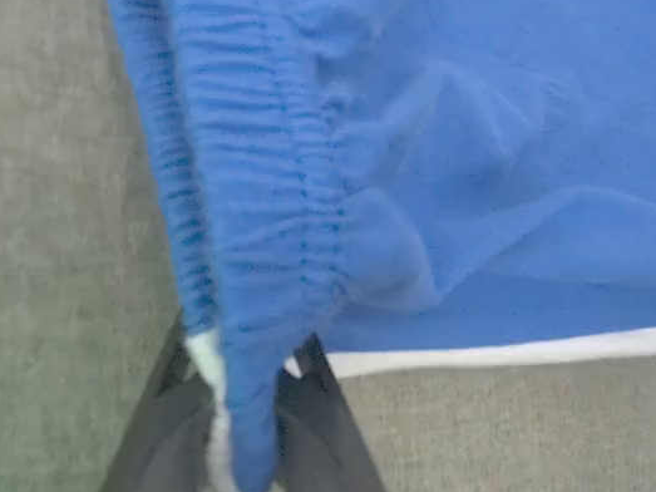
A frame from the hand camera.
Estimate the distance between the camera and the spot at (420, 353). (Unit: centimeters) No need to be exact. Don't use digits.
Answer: thirteen centimetres
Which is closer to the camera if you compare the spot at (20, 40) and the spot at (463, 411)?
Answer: the spot at (20, 40)
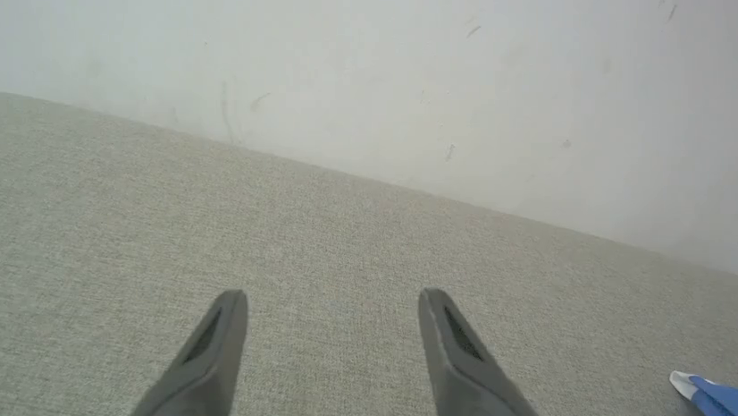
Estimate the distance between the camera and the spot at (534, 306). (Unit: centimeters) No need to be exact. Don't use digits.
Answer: twenty-eight centimetres
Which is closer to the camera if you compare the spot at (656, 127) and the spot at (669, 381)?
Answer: the spot at (669, 381)
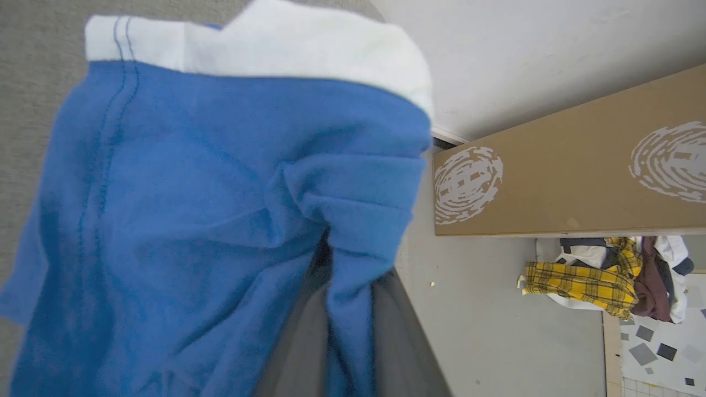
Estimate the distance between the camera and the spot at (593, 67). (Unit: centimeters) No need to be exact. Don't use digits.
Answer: forty-seven centimetres
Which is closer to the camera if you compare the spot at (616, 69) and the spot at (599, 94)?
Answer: the spot at (616, 69)
